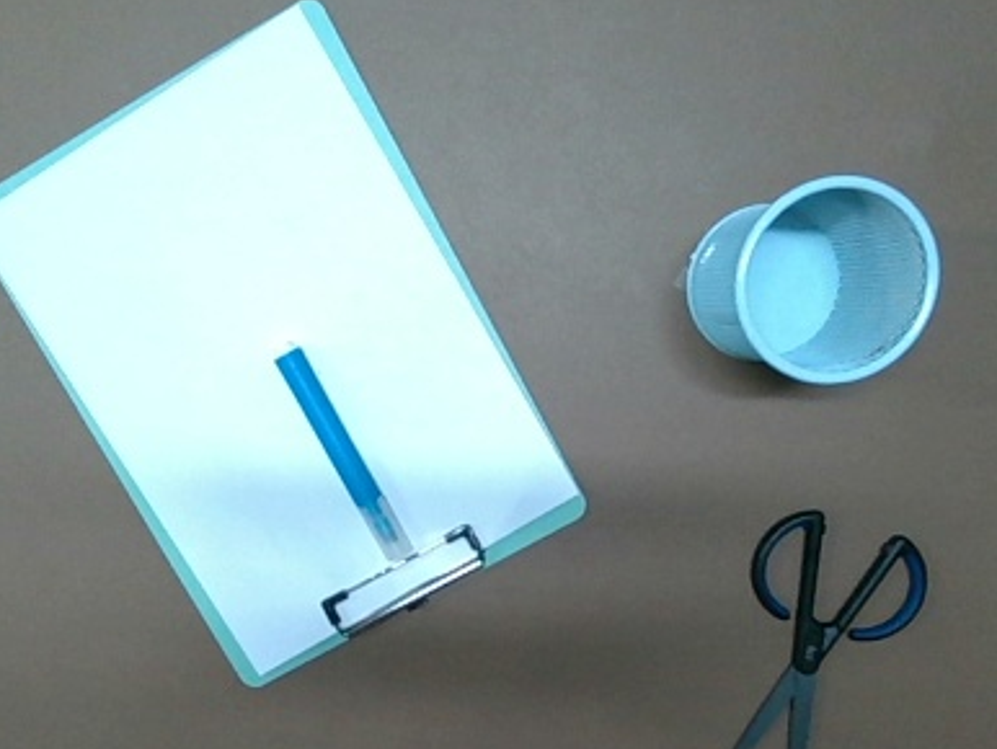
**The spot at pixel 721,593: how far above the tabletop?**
approx. 0.000 meters

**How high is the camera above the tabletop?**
approx. 0.552 meters

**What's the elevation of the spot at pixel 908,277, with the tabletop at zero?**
approx. 0.083 meters

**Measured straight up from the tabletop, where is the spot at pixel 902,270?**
approx. 0.078 meters

